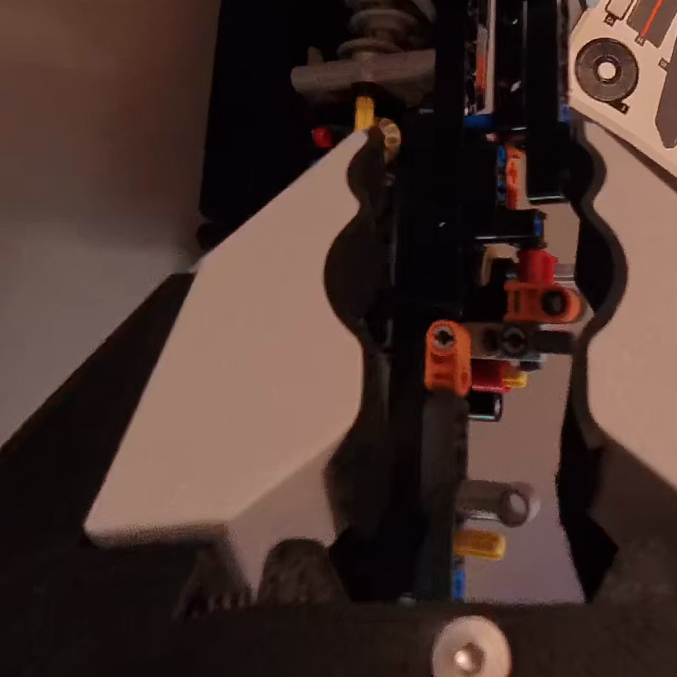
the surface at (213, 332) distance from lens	8.9 centimeters
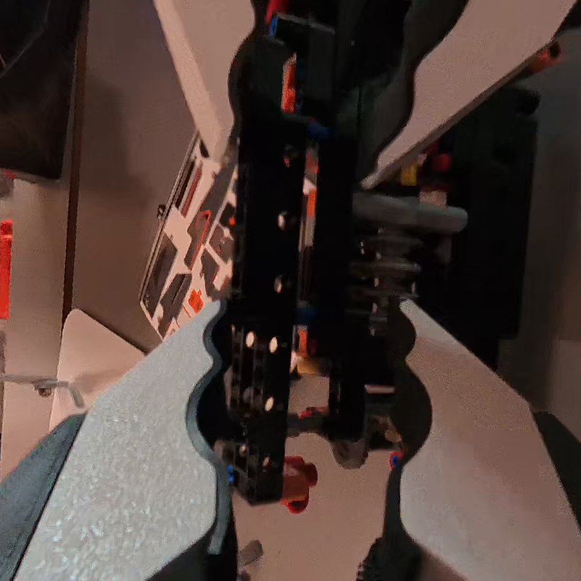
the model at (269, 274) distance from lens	13.5 centimeters
